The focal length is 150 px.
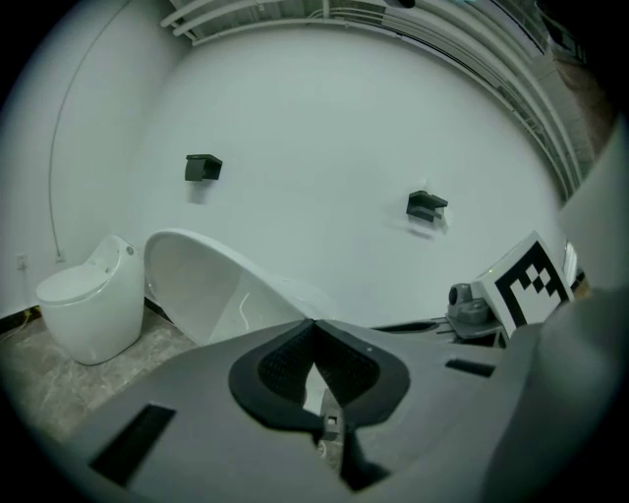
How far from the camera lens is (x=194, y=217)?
691 millimetres

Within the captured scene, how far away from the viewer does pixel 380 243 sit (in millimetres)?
666

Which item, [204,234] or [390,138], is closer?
[390,138]

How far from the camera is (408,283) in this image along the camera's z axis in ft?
2.23

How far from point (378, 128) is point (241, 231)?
0.87 m

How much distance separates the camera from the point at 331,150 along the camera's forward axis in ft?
2.05

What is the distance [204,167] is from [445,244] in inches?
51.69

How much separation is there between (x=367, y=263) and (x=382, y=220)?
8.58 inches

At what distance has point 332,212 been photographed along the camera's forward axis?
0.66 m

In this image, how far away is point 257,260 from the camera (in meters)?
0.70

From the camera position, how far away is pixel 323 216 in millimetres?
663

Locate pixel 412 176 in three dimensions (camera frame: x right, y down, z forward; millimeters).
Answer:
(496, -360, 623)

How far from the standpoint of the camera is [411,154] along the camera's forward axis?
0.61 m

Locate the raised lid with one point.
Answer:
(212,286)

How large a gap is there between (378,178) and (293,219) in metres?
0.45

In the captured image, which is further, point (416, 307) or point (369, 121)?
point (416, 307)

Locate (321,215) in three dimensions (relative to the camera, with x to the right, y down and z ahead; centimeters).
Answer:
(3.8, -14.6, 66.3)
